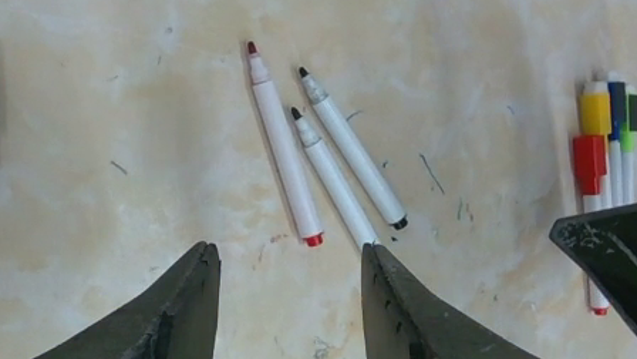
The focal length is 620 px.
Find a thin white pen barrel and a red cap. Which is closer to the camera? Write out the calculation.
Thin white pen barrel: at (272, 110), depth ≈ 25.3 cm
Red cap: at (586, 144), depth ≈ 34.9 cm
Depths: 25.3 < 34.9
Closer: thin white pen barrel
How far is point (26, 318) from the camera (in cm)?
21.0
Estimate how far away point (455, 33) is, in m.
0.311
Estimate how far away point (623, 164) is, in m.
0.367
